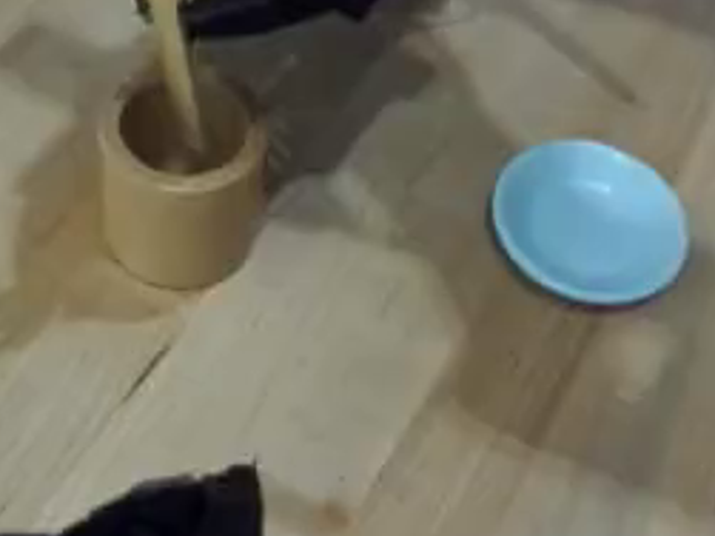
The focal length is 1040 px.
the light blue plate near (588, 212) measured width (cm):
7.9
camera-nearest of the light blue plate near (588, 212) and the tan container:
tan container
